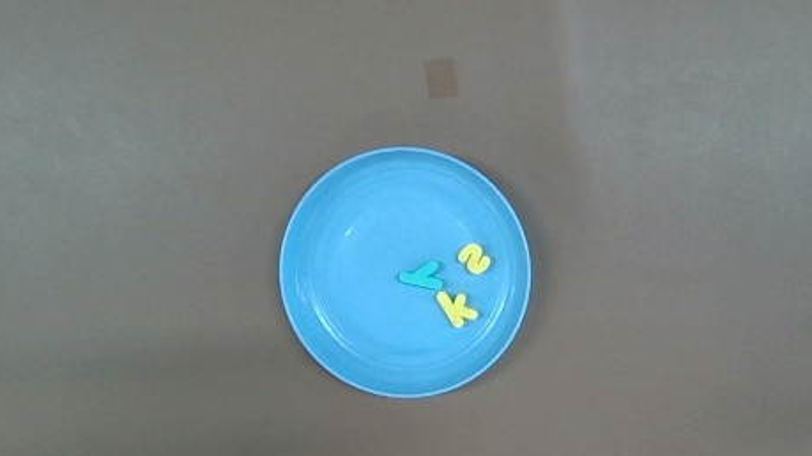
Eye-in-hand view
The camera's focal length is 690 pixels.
Quick one: depth of the blue plate at <395, 212>? I need it in cm.
=> 55.3 cm
How broad is the blue plate at <395, 212>? I need it in cm.
=> 19.7 cm
